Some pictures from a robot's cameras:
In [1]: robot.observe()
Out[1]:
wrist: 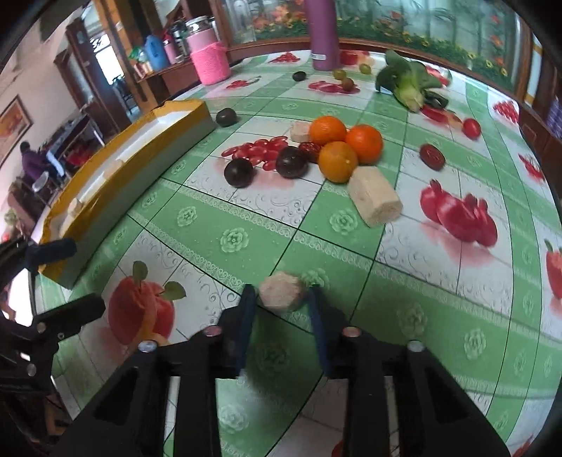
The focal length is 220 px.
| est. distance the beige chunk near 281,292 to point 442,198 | 15.8 centimetres. |
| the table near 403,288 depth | 11.8 centimetres. |
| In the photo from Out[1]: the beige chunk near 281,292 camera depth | 11.3 centimetres. |
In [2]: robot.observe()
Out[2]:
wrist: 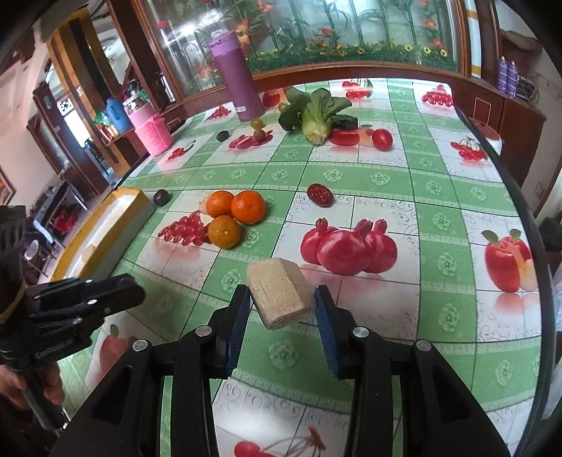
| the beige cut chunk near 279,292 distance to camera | 10.3 centimetres. |
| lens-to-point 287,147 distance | 31.6 centimetres. |
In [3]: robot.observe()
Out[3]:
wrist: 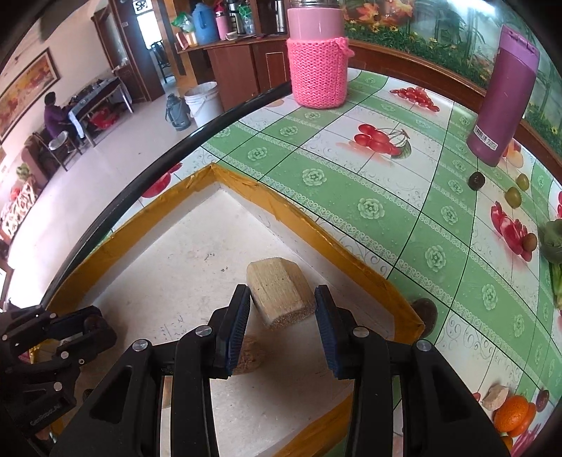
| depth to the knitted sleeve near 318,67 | 19.6 centimetres. |
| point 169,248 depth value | 16.1 centimetres. |
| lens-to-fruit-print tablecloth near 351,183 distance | 17.9 centimetres. |
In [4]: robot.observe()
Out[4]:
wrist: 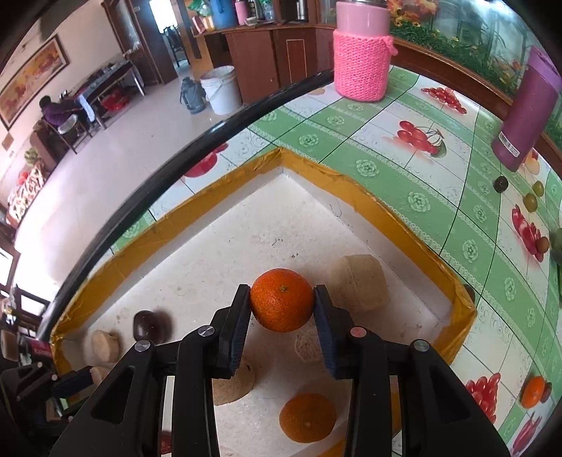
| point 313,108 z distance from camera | 23.8 centimetres. |
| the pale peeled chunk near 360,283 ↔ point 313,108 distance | 22.6 centimetres. |
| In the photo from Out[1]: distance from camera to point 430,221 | 13.8 centimetres. |
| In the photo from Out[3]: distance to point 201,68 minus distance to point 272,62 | 41.5 centimetres. |
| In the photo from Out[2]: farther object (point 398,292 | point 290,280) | Point 398,292. |
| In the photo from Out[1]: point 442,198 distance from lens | 14.7 centimetres. |
